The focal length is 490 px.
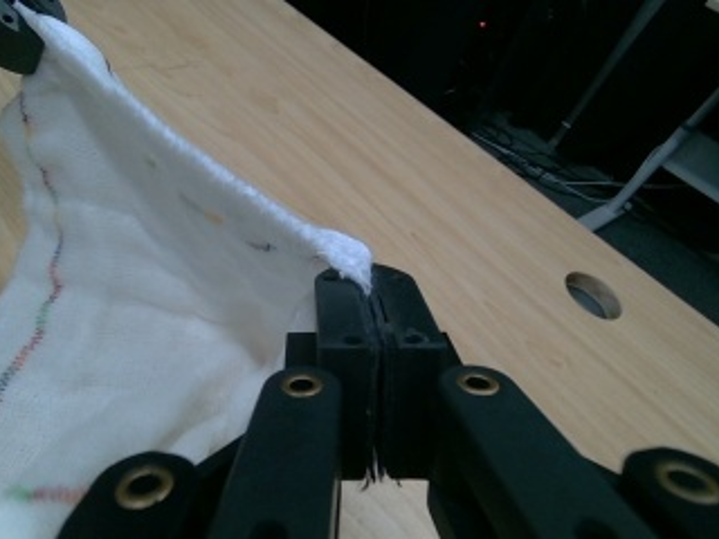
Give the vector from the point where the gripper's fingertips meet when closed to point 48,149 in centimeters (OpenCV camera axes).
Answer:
(-13.1, -5.7, 8.2)

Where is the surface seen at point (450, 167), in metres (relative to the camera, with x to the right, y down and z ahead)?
(0.086, -0.098, 0.478)

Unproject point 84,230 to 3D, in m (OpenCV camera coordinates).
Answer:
(-0.130, -0.019, 0.220)

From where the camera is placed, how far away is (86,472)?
0.635 feet

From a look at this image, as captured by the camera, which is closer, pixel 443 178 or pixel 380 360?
pixel 380 360

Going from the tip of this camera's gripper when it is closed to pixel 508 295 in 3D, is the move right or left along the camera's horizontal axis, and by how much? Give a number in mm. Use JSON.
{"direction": "right", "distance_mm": 111}

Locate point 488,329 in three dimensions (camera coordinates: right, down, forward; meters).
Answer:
(0.088, 0.041, 0.344)

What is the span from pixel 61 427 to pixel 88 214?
96 mm

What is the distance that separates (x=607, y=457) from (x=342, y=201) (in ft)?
0.81

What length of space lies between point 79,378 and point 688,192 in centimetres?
219.5

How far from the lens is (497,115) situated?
2.06 metres

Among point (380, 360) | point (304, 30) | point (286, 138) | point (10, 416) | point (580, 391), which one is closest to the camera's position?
point (380, 360)

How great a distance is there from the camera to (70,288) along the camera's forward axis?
232mm

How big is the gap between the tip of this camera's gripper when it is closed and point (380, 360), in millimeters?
34

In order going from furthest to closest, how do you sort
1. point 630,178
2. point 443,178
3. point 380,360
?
point 630,178 > point 443,178 > point 380,360

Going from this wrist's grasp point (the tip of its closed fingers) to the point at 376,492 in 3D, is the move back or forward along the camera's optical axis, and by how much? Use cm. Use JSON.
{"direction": "forward", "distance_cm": 12.8}

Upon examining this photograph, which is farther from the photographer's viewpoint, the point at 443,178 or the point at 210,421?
the point at 443,178

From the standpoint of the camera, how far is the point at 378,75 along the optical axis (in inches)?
22.39

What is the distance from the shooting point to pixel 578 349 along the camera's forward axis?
0.36 meters

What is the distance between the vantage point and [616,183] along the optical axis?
1.97 metres

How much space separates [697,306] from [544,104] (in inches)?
35.75

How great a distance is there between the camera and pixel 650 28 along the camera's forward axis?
1.64 metres

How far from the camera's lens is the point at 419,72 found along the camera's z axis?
115.3 centimetres

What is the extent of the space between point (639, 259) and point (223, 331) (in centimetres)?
186.3

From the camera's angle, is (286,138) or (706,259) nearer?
(286,138)

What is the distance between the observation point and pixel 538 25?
172.6cm

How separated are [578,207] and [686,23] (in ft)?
2.09
